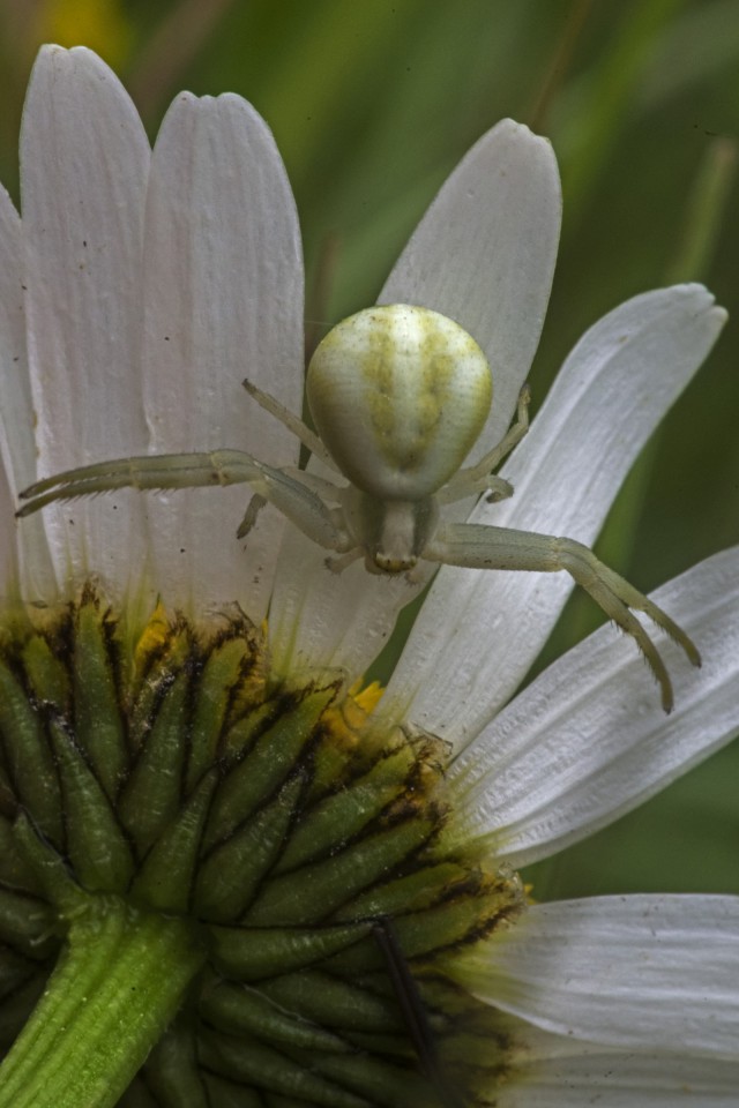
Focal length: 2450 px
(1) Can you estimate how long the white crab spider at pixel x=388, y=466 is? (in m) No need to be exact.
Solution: My estimate is 0.02 m.
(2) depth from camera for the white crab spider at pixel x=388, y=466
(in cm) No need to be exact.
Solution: It's 8 cm away.
